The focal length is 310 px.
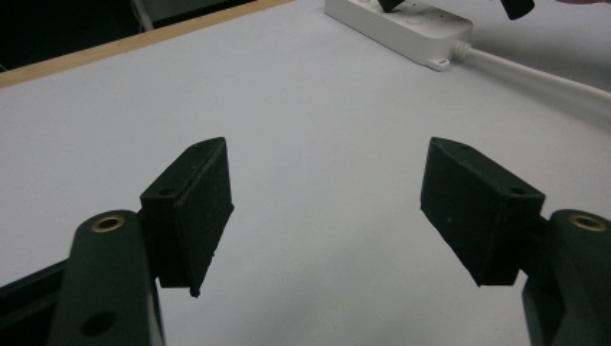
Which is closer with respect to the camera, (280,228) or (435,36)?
(280,228)

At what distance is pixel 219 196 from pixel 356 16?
0.37 meters

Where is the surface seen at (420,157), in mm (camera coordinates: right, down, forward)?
(91, -12, 249)

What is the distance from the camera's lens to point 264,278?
0.19m

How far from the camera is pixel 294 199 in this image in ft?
0.74

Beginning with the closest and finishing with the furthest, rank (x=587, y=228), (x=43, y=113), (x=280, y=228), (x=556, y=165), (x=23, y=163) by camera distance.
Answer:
1. (x=587, y=228)
2. (x=280, y=228)
3. (x=556, y=165)
4. (x=23, y=163)
5. (x=43, y=113)

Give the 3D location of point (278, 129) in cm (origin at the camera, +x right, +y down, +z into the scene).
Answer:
(-2.4, -4.0, 28.0)

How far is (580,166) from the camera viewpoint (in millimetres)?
236

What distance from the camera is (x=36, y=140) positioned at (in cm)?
28.4

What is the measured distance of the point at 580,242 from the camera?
6.4 centimetres

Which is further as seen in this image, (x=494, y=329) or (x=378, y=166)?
(x=378, y=166)

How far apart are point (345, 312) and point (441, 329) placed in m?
0.05

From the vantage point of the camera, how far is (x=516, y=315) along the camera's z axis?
16.6 cm

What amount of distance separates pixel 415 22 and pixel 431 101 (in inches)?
4.29

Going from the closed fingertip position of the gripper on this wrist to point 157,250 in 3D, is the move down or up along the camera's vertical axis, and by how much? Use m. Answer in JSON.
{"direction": "down", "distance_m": 0.023}

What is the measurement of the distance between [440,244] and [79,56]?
462mm

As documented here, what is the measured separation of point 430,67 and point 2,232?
0.40 metres

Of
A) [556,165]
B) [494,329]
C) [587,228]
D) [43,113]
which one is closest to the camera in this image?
[587,228]

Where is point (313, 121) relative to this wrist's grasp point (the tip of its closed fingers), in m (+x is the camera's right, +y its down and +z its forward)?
(0.002, -0.042, 0.177)

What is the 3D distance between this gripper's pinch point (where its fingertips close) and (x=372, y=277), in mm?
107

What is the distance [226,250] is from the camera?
200mm

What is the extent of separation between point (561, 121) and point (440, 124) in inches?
4.14

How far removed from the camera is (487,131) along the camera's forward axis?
26.6cm

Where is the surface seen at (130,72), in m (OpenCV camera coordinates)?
(-0.203, -0.116, 0.359)

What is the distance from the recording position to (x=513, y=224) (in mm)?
76

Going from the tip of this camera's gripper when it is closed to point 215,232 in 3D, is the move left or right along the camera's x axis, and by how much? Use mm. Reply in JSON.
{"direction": "left", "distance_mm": 32}
